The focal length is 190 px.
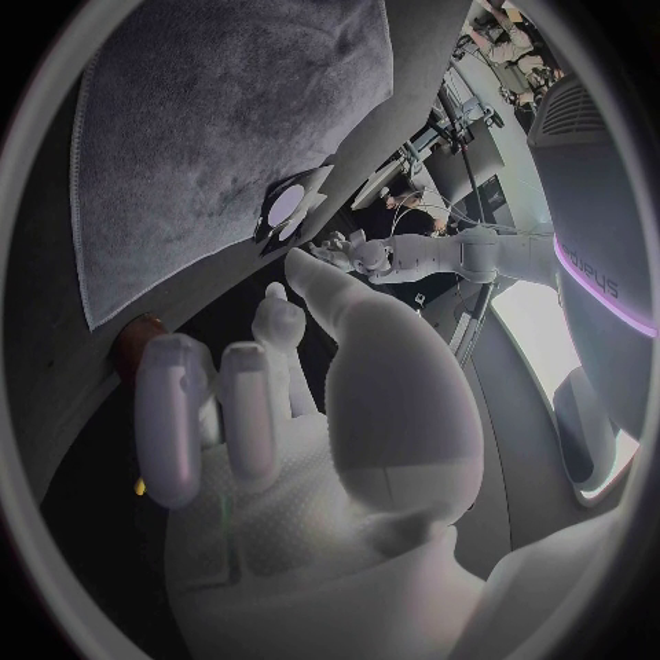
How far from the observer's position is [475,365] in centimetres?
166.4

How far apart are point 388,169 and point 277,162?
1447mm

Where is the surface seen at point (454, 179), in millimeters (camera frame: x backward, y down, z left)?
(-961, -861, -919)

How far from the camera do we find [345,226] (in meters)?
2.277

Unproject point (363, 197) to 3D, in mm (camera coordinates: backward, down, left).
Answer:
(-1345, -870, -311)

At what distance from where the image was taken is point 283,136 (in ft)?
0.500

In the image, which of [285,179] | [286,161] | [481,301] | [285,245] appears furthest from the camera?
[481,301]

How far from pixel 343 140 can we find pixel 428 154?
136.3 centimetres

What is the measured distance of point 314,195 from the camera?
361 mm

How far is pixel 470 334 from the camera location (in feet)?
2.173

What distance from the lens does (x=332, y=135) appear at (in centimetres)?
21.1

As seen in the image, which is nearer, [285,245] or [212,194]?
[212,194]

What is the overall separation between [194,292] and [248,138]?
21.6cm

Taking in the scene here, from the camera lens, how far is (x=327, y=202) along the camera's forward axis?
0.498m

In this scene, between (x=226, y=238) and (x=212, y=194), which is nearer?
(x=212, y=194)

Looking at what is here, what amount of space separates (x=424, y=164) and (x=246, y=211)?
1.491 meters

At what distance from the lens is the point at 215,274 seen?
277mm

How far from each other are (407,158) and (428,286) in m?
2.040

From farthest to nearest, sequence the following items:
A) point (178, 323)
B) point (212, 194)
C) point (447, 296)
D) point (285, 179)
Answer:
point (447, 296) → point (178, 323) → point (285, 179) → point (212, 194)

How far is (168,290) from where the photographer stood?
7.21 inches

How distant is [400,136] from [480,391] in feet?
6.664

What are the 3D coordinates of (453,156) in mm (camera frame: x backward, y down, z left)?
(-902, -990, -905)
